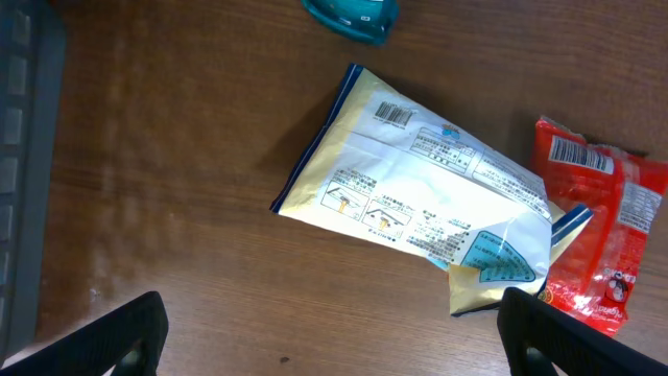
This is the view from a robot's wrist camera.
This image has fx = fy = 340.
[request] After a left-right flip of the image, is the red packet @ (595, 230) to the left or right of the yellow-and-white packet @ (419, 198)?
[reply] left
[request] After rotating the picture a whole turn, is the red packet @ (595, 230) on the right or left of the yellow-and-white packet @ (419, 198)?
[reply] right
